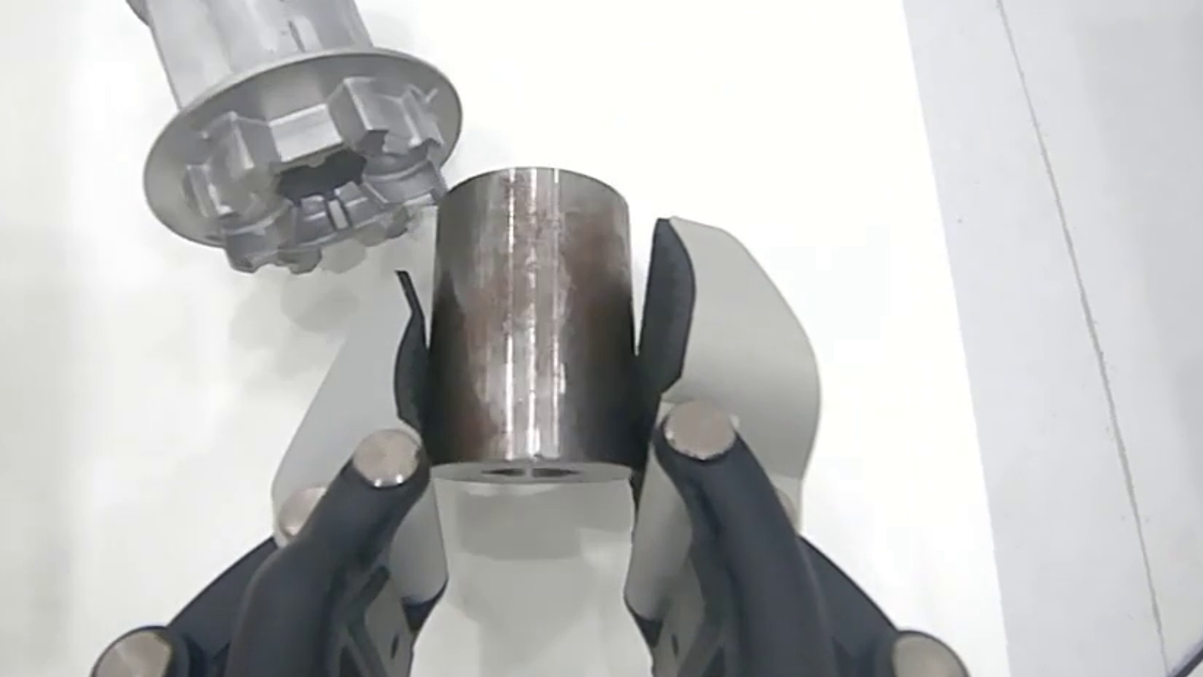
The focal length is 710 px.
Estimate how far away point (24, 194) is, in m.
0.161
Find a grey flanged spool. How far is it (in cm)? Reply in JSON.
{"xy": [308, 136], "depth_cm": 11.3}
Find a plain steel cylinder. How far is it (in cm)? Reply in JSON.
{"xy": [534, 308], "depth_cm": 10.7}
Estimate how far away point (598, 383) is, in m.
0.106
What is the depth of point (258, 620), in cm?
6.8
